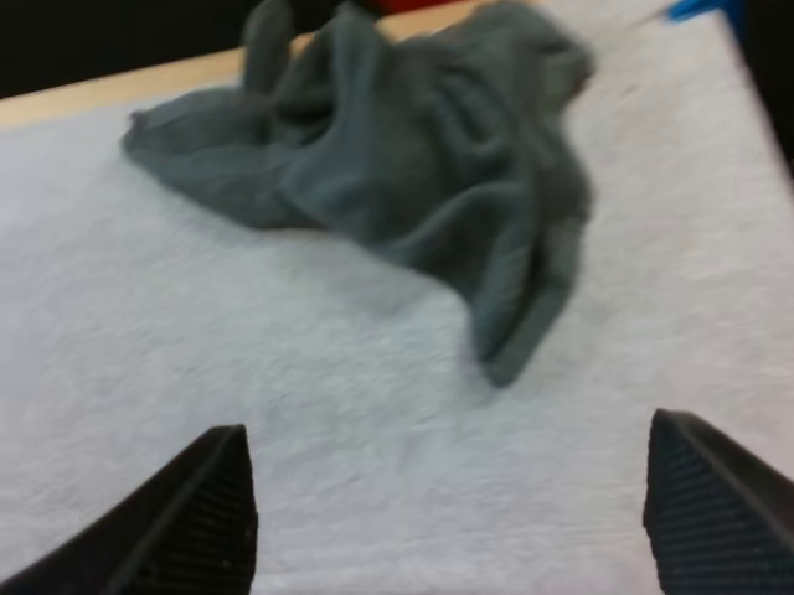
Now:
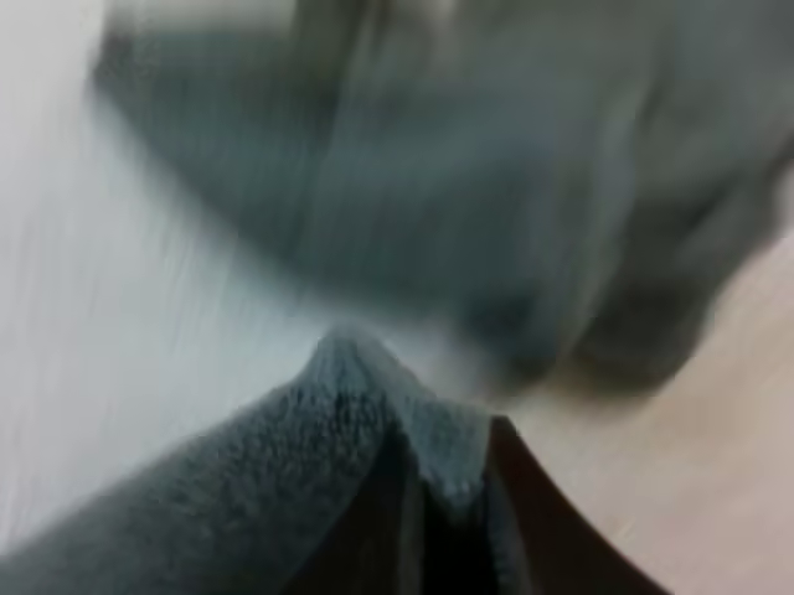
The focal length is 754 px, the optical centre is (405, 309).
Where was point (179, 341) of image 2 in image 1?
[195, 263]
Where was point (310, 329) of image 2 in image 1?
[274, 242]
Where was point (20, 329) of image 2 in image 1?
[99, 274]
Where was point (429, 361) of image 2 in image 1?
[347, 246]
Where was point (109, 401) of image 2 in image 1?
[155, 303]
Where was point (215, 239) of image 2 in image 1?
[214, 202]
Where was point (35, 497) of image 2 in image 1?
[114, 363]
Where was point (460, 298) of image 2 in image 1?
[354, 196]
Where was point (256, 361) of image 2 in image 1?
[242, 265]
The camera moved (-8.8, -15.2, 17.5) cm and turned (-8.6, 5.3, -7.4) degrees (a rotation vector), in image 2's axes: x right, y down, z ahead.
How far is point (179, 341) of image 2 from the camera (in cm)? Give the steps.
Same point in image 1: (195, 263)
Lens distortion: small
Corrected for the turn = (195, 263) rotated by (8.6, -5.3, 7.4) degrees = (127, 111)
Parallax in y = 111 - 341 = -230 px
Pixels from centre = 111 - 309 = -198 px
Depth = (focal length · move down - pixels from centre · move ahead) / parallax = (754 · (-15.2) - (-198) · 17.5) / (-230) = (-11460.8 - (-3465)) / (-230) = -7995.8 / (-230) = 34.8 cm
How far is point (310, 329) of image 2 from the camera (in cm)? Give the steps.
Same point in image 1: (274, 242)
Lens distortion: small
Corrected for the turn = (274, 242) rotated by (8.6, -5.3, 7.4) degrees = (214, 101)
Parallax in y = 101 - 329 = -228 px
Pixels from centre = 101 - 309 = -208 px
Depth = (focal length · move down - pixels from centre · move ahead) / parallax = (754 · (-15.2) - (-208) · 17.5) / (-228) = (-11460.8 - (-3640)) / (-228) = -7820.8 / (-228) = 34.3 cm
